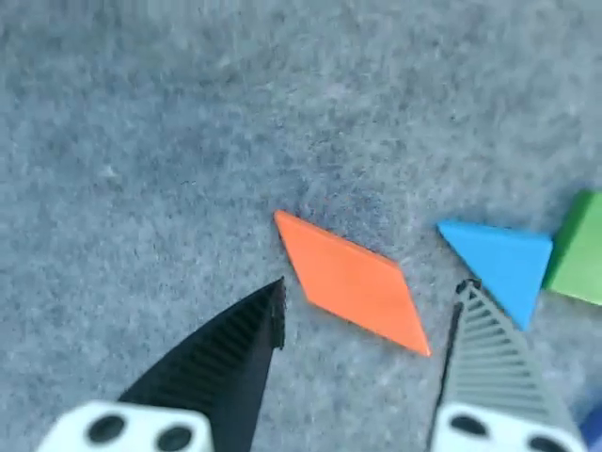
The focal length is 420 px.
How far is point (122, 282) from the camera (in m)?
0.170
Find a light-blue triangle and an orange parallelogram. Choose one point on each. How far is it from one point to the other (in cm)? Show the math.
Light-blue triangle: at (509, 259), depth ≈ 13.7 cm
Orange parallelogram: at (354, 282), depth ≈ 14.8 cm
Offset across the image ≈ 4.9 cm
Depth offset = 14.8 − 13.7 = 1.1 cm
Straight-line distance = √(offset across the image² + depth offset²) = √(4.9² + 1.1²) = 5.0 cm
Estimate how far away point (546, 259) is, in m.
0.135
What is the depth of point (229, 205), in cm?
15.6
